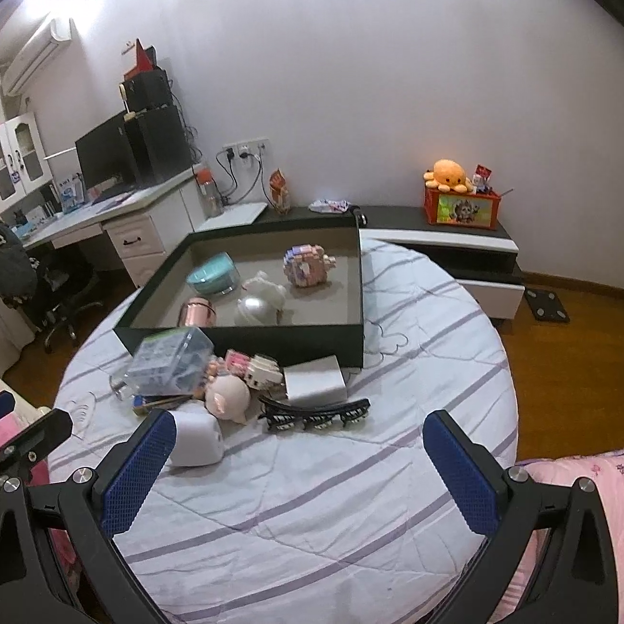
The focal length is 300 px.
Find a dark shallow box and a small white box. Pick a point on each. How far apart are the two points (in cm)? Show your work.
Dark shallow box: at (253, 250), depth ~ 46.1 cm
Small white box: at (315, 384), depth ~ 24.7 cm
Offset in the image plane ~ 19.3 cm
Depth offset = 46.1 - 24.7 = 21.4 cm
Distance = sqrt(offset in the image plane**2 + depth offset**2) = sqrt(19.3**2 + 21.4**2) = 28.8 cm
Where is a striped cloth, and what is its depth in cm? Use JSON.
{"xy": [336, 525], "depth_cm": 17.3}
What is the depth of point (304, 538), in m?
0.17
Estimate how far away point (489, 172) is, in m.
1.00
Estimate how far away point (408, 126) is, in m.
1.02
